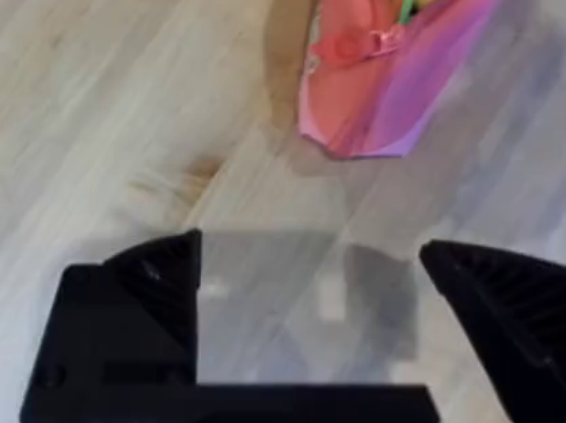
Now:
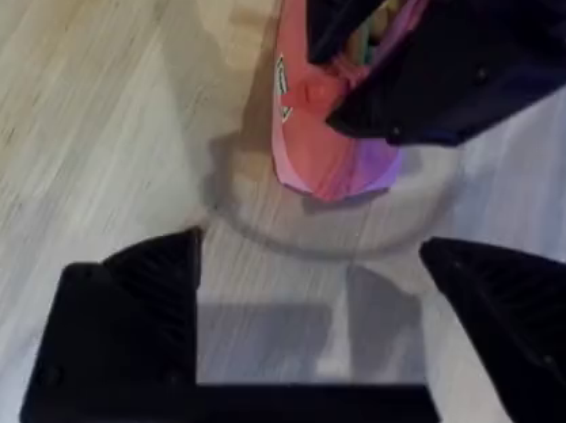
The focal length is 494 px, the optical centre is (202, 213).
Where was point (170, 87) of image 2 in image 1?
[215, 18]
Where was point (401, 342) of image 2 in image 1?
[376, 298]
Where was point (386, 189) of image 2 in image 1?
[399, 156]
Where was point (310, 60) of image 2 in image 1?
moved
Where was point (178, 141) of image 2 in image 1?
[212, 73]
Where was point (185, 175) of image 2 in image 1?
[212, 107]
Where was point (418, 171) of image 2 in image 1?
[436, 145]
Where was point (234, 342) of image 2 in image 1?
[225, 267]
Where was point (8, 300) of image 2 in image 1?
[34, 190]
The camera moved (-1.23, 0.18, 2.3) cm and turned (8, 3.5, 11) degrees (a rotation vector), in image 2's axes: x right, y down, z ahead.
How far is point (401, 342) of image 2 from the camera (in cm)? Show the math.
Same point in image 1: (376, 298)
Lens distortion: small
Without the rotation = (376, 298) rotated by (-8, -3.5, -11) degrees = (367, 335)
Shift in x = 367 - 401 = -34 px
Pixels from centre = 367 - 202 = 165 px
Depth = (focal length * move right - pixels from centre * move ahead) / shift = (494 * (-1.23) - 165 * 2.3) / (-34) = (-607.62 - 379.5) / (-34) = -987.12 / (-34) = 29.0 cm
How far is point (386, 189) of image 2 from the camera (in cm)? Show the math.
Same point in image 1: (399, 156)
Lens distortion: small
Without the rotation = (399, 156) rotated by (-8, -3.5, -11) degrees = (356, 193)
Shift in x = 356 - 386 = -30 px
Pixels from centre = 356 - 202 = 154 px
Depth = (focal length * move right - pixels from centre * move ahead) / shift = (494 * (-1.23) - 154 * 2.3) / (-30) = (-607.62 - 354.2) / (-30) = -961.82 / (-30) = 32.1 cm
